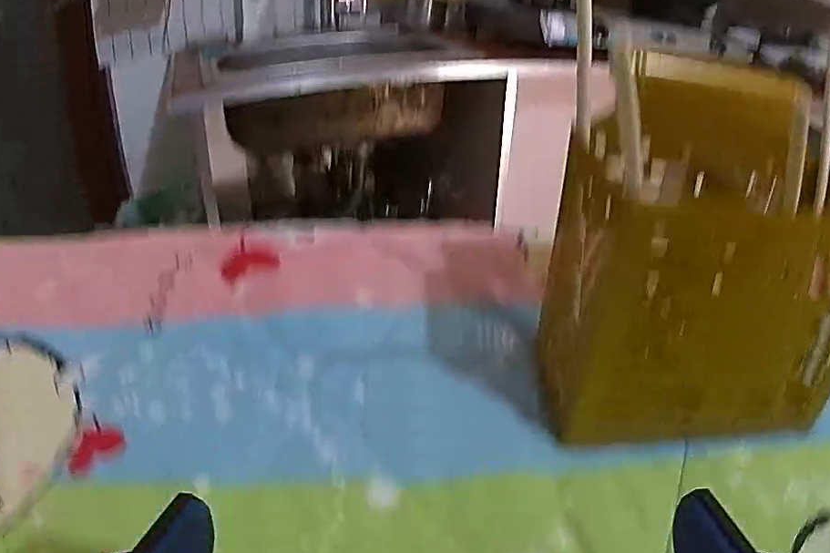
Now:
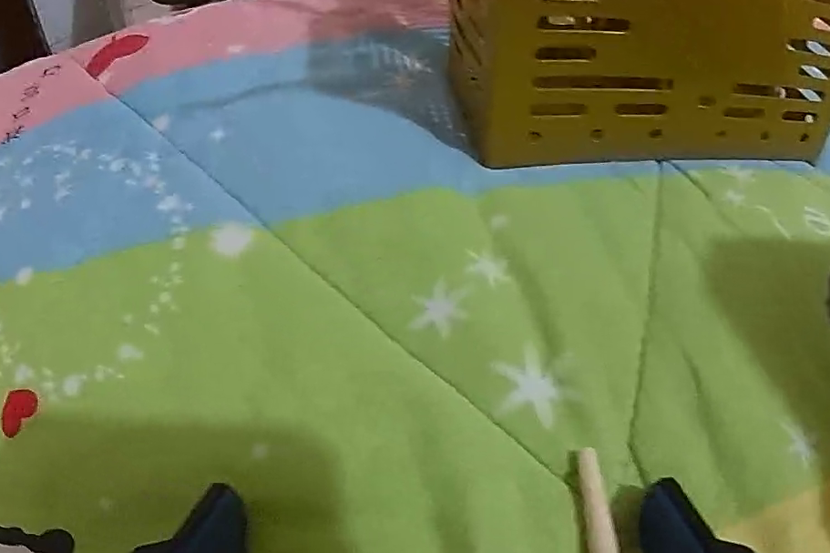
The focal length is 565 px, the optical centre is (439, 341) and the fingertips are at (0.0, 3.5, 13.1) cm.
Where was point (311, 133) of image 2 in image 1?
[432, 404]
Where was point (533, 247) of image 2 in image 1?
[591, 522]
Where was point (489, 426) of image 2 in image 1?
out of view
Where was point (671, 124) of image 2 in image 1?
[699, 415]
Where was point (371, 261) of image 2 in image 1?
[483, 525]
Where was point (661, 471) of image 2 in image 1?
out of view
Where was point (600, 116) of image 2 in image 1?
[649, 414]
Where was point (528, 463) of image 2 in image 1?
out of view
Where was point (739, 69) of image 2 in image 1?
[756, 380]
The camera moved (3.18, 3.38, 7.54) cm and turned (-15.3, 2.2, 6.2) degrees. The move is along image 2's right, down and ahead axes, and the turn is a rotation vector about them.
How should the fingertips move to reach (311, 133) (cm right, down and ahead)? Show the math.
Same point in image 1: (432, 404)
Lens distortion: too large to triangulate
Depth ~ 18.7 cm
Right of the camera ~ -4.6 cm
Down from the camera ~ -7.4 cm
From the fingertips = (right, down, depth) - fingertips = (-4.6, -7.4, 18.7) - (0.0, 3.5, 13.1) = (-4.6, -10.9, 5.6) cm
Would the fingertips close on that exact spot? no
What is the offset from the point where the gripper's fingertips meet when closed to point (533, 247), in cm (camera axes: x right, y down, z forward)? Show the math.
Same point in image 1: (591, 522)
Lens distortion: too large to triangulate
Depth ~ 15.6 cm
Right of the camera = (x - centre x) * depth / focal length = (533 - 439) * 15.6 / 565 = 2.6 cm
Down from the camera = (y - centre y) * depth / focal length = (247 - 341) * 15.6 / 565 = -2.6 cm
From the fingertips = (right, down, depth) - fingertips = (2.6, -2.6, 15.6) - (0.0, 3.5, 13.1) = (2.6, -6.1, 2.5) cm
Would the fingertips close on that exact spot? no
